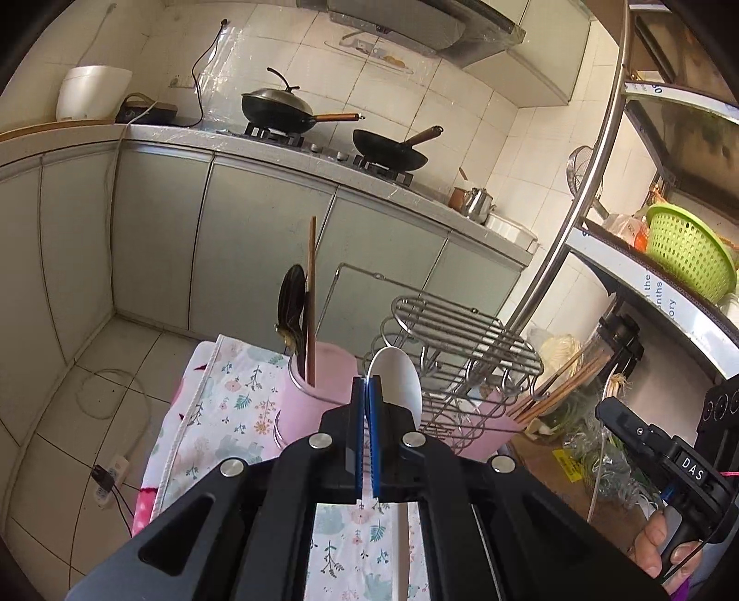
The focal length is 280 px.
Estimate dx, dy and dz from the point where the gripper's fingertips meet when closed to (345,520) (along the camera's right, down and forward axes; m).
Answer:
(-0.025, 0.200, 0.132)

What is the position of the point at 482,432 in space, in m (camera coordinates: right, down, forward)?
(0.127, 0.130, 0.276)

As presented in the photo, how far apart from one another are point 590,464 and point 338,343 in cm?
90.3

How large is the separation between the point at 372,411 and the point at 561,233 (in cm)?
54.2

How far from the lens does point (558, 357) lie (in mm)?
458

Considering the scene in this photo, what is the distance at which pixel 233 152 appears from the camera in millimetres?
650

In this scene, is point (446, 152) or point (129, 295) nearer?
point (129, 295)

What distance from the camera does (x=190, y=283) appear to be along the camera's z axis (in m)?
0.843

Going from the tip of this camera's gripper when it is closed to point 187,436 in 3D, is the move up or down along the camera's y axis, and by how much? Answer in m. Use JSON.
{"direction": "down", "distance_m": 0.106}

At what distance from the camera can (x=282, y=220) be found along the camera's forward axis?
31.25 inches

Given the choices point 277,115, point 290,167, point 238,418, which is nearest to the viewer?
point 238,418

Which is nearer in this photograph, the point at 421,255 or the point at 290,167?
the point at 290,167

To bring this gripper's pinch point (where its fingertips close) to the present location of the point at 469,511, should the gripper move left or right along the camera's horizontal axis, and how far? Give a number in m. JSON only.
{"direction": "right", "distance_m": 0.024}

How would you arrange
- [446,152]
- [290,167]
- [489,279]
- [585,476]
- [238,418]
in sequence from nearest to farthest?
[238,418], [585,476], [290,167], [489,279], [446,152]

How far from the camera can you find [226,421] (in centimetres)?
30.9

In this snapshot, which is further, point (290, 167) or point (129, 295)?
point (129, 295)

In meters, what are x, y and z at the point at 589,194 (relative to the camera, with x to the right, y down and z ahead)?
(0.427, -0.229, 0.387)

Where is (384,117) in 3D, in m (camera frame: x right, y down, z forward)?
(0.085, -0.934, 1.121)

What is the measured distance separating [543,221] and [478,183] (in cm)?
53.3

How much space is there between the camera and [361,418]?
0.092 m

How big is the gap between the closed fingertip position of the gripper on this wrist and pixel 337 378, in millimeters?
107

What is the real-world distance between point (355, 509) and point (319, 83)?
148.8 cm

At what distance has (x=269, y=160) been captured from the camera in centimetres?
68.4

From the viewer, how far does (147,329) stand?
0.900 meters

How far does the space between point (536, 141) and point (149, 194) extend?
5.234 feet

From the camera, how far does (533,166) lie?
101.2cm

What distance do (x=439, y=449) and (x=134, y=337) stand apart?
47.37 inches
